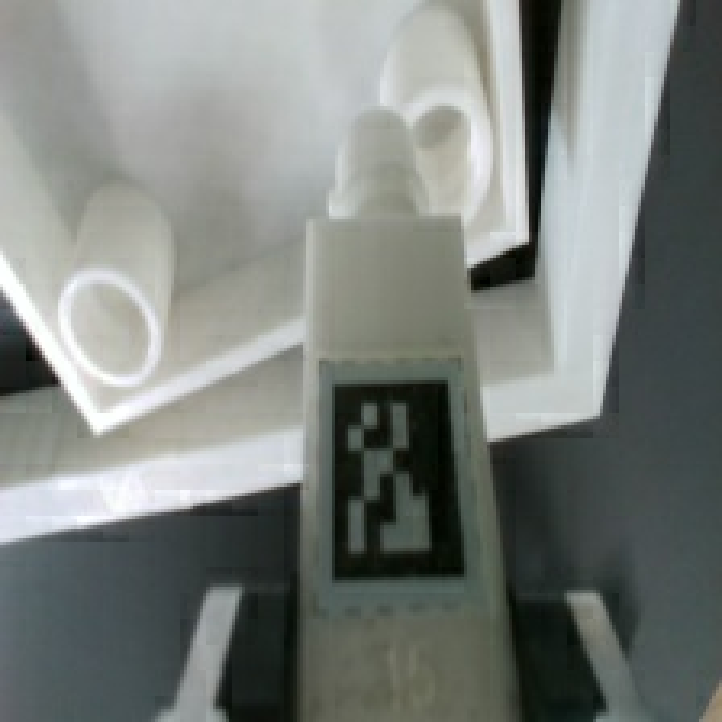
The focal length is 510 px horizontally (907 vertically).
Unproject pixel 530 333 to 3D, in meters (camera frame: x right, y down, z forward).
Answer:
(0.066, -0.005, 0.205)

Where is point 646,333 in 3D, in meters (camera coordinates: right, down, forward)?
(0.128, -0.006, 0.234)

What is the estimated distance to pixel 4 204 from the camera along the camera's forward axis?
16.4 cm

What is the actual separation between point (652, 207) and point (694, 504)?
145mm

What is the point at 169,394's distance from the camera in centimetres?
19.2

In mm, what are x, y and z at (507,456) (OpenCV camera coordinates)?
(74, 30, 267)

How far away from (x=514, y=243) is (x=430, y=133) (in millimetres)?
36

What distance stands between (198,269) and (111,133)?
4.0cm

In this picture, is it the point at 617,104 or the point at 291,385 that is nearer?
the point at 617,104

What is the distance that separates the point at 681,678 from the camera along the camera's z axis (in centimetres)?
40.0

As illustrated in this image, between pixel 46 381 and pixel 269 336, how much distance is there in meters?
0.11

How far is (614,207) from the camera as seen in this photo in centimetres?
16.5

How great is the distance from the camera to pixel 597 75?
0.481ft

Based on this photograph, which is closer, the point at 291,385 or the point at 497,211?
the point at 497,211

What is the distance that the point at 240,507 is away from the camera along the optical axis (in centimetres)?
27.0

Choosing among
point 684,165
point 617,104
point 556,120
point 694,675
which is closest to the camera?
point 617,104

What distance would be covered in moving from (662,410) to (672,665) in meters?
0.19

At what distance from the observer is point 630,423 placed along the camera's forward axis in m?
0.26

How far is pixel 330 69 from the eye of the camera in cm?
16.7

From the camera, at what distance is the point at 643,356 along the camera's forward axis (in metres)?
0.24

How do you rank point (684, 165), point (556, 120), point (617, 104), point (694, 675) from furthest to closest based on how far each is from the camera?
point (694, 675)
point (684, 165)
point (556, 120)
point (617, 104)

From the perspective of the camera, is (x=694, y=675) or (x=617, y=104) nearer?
(x=617, y=104)

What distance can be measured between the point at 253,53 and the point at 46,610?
250mm
